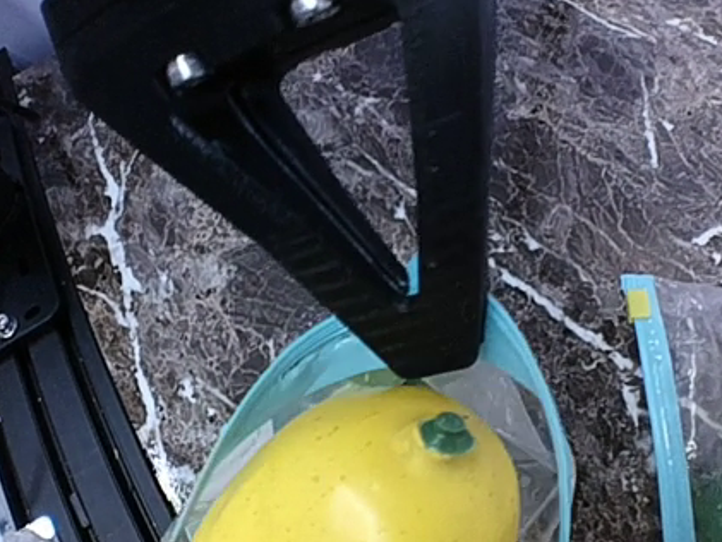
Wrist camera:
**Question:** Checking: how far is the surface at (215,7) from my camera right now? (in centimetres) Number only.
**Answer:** 6.9

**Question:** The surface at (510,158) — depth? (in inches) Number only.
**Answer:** 12.9

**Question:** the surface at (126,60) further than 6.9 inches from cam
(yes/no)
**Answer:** No.

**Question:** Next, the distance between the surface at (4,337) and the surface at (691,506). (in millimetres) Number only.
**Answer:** 339

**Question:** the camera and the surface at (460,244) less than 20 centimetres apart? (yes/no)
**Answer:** Yes.

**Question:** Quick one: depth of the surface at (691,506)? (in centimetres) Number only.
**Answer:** 19.3

